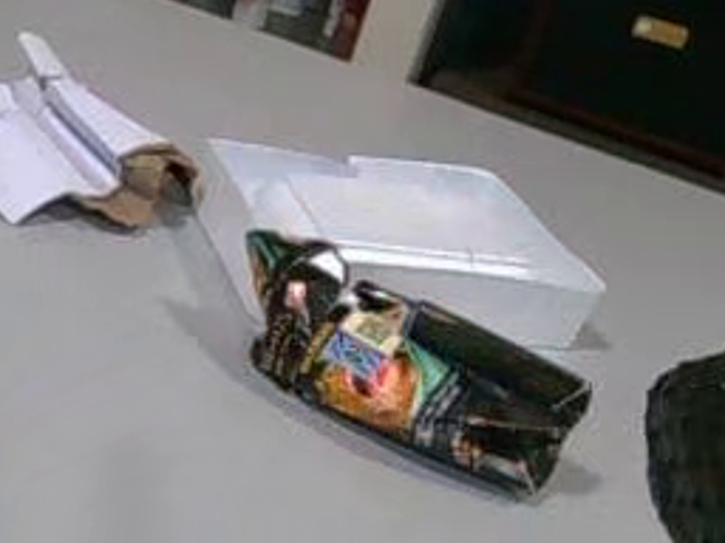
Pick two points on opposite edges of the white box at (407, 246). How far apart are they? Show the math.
Physical size ≈ 15.5 cm
Endpoints: (203, 224), (586, 266)
Size in the image = sqrt((586 - 203)^2 + (266 - 224)^2) = 385 px
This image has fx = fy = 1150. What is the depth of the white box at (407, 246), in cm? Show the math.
Depth = focal length * physical size / size in the image = 1150 * 15.5 / 385 = 46.3 cm
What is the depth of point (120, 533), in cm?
30.1
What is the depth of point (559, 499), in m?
0.363
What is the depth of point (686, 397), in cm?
9.3
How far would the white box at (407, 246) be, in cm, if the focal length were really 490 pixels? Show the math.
Depth = focal length * physical size / size in the image = 490 * 15.5 / 385 = 19.7 cm
